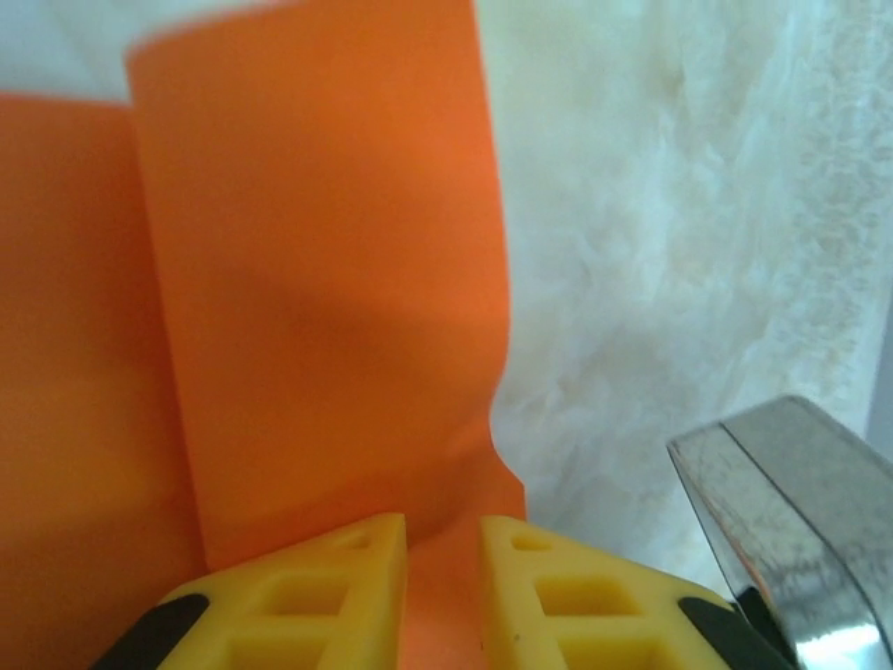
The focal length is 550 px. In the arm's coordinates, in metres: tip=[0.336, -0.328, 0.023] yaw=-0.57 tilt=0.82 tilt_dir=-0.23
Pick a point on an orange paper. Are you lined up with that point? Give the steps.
Orange paper: at (309, 279)
Going straight down, the gripper lands at: (418, 527)
Error right in the image ≈ -0.020 m
Error up in the image ≈ 0.046 m
Image right, in the arm's axes = (cos(yaw), sin(yaw)) = (cos(-0.57), sin(-0.57)) = (0.842, -0.540)
Image up, in the arm's axes = (-sin(yaw), cos(yaw)) = (0.540, 0.842)
Move = error right · image right + error up · image up = -0.020 · (0.842, -0.540) + 0.046 · (0.540, 0.842) = (0.008, 0.050) m
Target = tip + move = (0.336, -0.328) + (0.008, 0.050) = (0.344, -0.278) m
Length of the move = √(0.008² + 0.050²) = 0.051 m
Lined up (within 0.02 m)? 0.051 ≥ 0.02, so no
